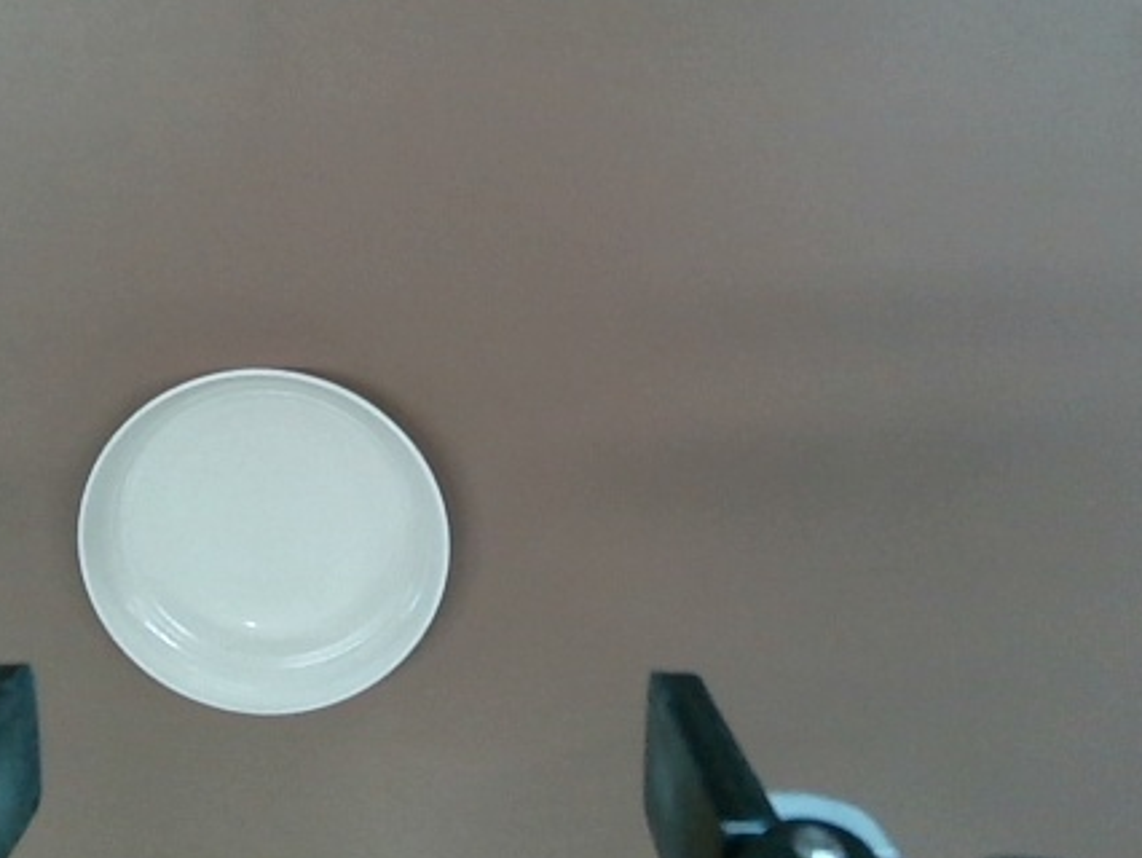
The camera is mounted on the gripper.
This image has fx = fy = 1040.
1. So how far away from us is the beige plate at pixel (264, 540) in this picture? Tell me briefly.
The distance from the camera to the beige plate at pixel (264, 540) is 57.5 centimetres.
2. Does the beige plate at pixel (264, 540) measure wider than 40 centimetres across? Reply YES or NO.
NO
